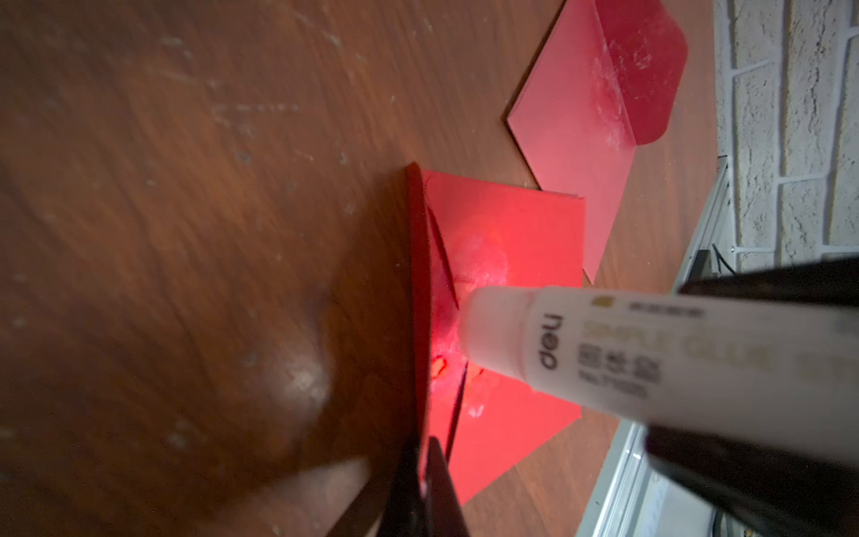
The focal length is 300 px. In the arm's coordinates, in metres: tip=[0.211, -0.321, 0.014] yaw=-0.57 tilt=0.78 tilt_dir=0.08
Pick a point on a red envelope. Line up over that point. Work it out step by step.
Red envelope: at (526, 230)
Where the gripper would land: (416, 442)
Error right in the picture ≈ 0.055 m
Error up in the picture ≈ 0.068 m
Picture right, in the arm's axes = (cos(yaw), sin(yaw)) = (cos(-0.57), sin(-0.57)) = (0.842, -0.540)
Picture up, in the arm's axes = (-sin(yaw), cos(yaw)) = (0.540, 0.842)
Move = error right × picture right + error up × picture up = 0.055 × (0.842, -0.540) + 0.068 × (0.540, 0.842) = (0.083, 0.028) m
Goal = tip + move = (0.211, -0.321) + (0.083, 0.028) = (0.294, -0.293) m
Distance to move = √(0.083² + 0.028²) = 0.088 m
Lined up already (within 0.02 m)? 0.088 ≥ 0.02, so no
